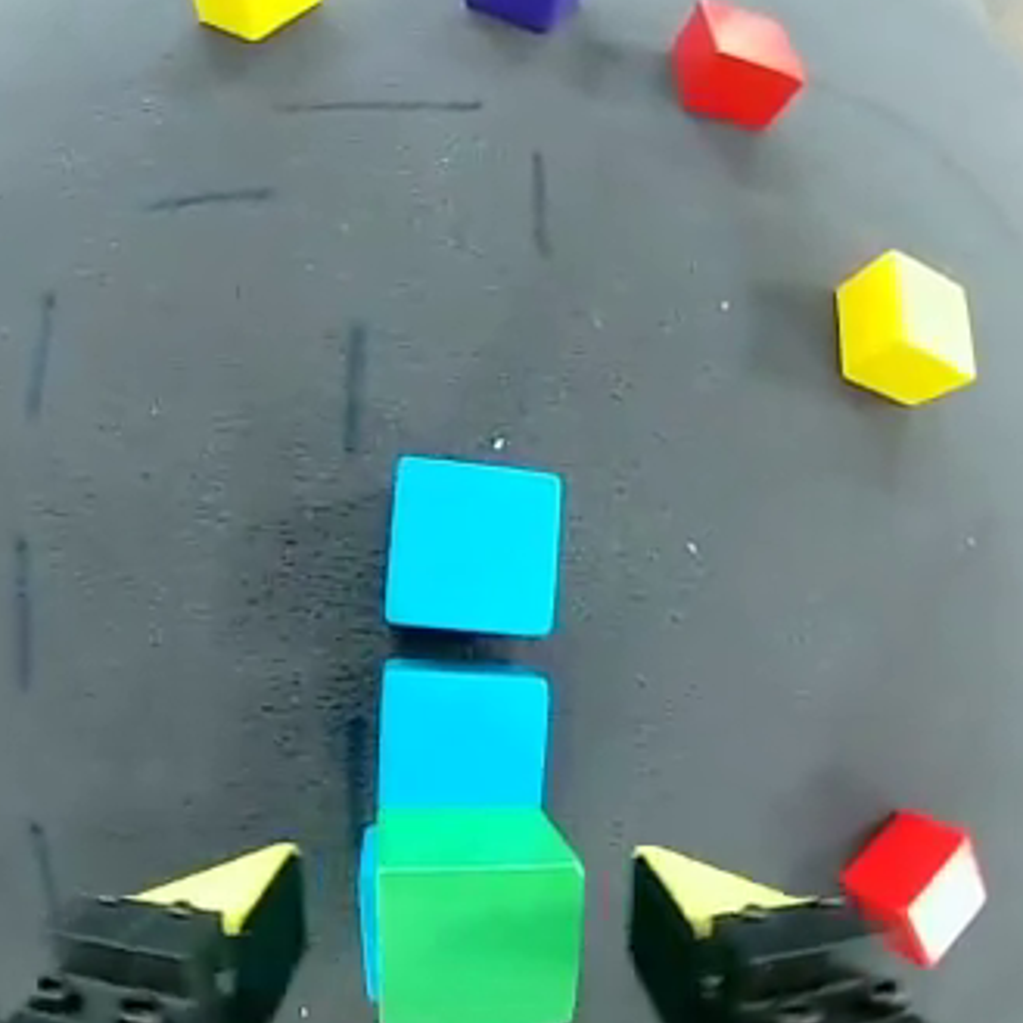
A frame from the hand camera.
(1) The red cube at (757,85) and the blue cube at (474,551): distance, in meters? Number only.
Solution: 0.171
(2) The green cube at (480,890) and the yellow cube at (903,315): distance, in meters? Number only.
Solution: 0.164
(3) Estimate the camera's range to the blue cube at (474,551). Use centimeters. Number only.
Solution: 11.6
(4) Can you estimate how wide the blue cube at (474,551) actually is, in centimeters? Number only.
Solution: 2.9
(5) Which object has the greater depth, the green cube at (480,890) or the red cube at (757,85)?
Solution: red cube
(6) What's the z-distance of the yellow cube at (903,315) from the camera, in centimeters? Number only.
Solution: 12.7
